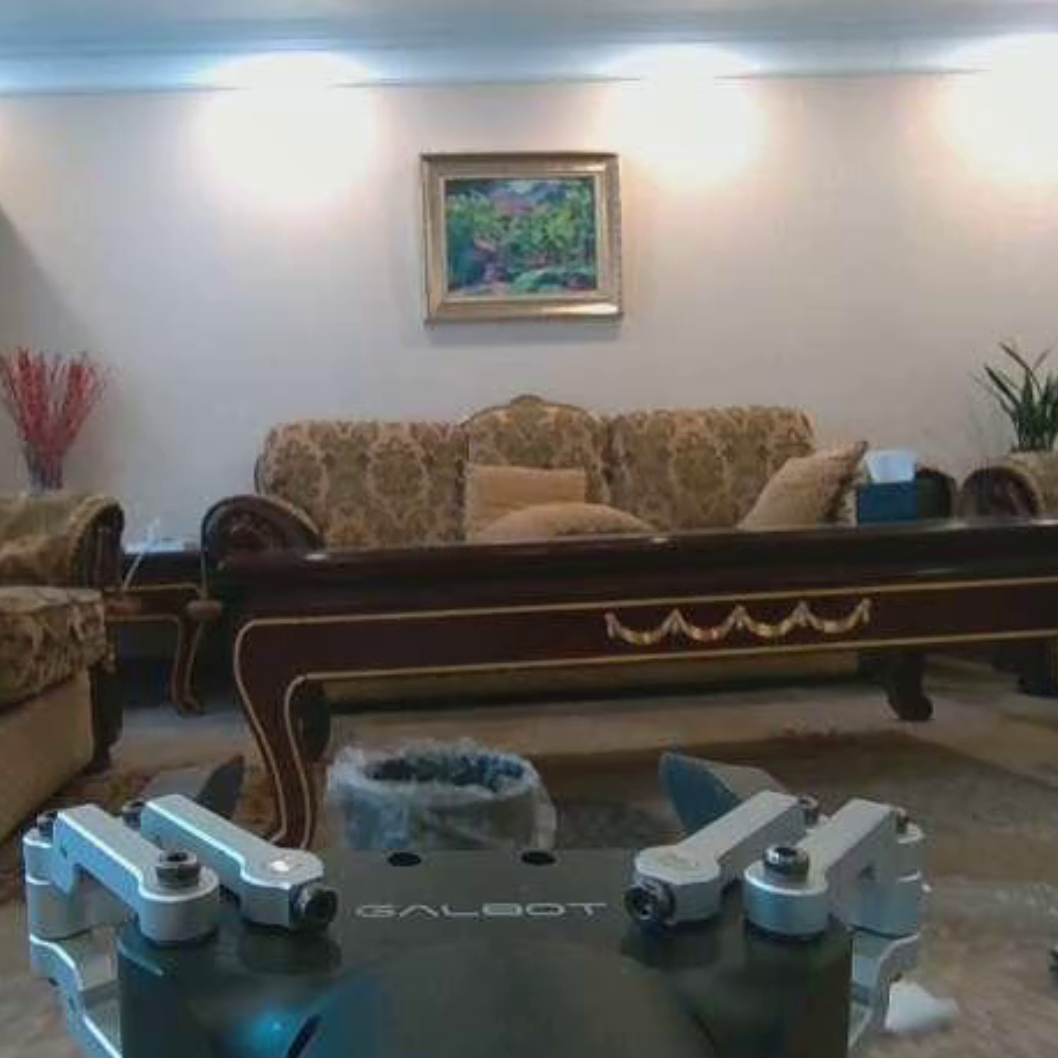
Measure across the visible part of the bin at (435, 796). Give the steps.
Actual size ≈ 24.1 cm
Edge pixels: (329, 802), (546, 791)
Apparent size = √((546 - 329)² + (802 - 791)²) = 217 px
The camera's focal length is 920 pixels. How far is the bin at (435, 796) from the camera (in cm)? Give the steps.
Distance from the camera = focal length · actual size / apparent size = 920 · 24.1 / 217 = 102.2 cm
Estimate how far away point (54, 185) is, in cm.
358.9
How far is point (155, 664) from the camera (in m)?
3.43
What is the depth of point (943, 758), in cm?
199.7
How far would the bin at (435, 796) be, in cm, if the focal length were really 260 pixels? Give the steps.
Distance from the camera = focal length · actual size / apparent size = 260 · 24.1 / 217 = 28.9 cm
